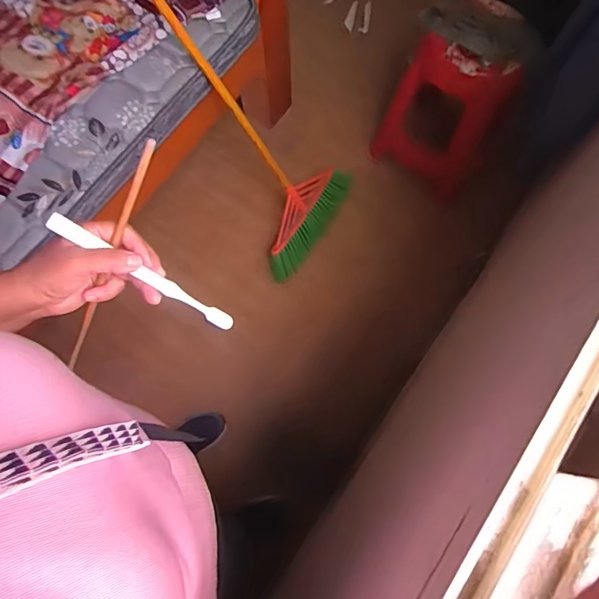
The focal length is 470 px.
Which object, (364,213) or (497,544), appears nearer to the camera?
(497,544)

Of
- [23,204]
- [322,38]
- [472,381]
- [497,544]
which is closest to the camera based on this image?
[497,544]

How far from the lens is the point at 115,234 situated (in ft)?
1.382

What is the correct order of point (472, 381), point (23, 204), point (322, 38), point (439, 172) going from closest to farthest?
point (23, 204), point (472, 381), point (439, 172), point (322, 38)

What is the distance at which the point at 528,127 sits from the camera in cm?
138.0

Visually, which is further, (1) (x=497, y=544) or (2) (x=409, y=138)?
(2) (x=409, y=138)

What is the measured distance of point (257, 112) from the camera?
147.7 centimetres

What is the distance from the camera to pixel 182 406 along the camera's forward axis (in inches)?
57.33

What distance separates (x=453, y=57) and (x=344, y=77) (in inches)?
23.04

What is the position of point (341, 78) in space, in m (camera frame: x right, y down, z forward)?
(0.150, -0.782, 1.669)

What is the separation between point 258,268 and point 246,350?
0.260 metres

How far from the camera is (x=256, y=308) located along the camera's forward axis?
1.472 metres

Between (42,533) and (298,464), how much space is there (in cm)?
118.9

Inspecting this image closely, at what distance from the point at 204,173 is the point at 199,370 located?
63.6 centimetres

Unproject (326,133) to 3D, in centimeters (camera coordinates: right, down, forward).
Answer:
(8.6, -54.0, 153.7)

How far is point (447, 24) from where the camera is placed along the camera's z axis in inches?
46.47

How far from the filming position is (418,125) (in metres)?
1.446

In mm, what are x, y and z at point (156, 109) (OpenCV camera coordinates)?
(-312, -414, 1031)

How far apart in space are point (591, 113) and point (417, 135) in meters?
0.471

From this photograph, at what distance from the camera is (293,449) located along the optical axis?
1.388 meters

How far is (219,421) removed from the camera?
4.180 ft

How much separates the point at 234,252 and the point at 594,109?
1098 millimetres

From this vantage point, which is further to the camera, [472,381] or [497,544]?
[472,381]
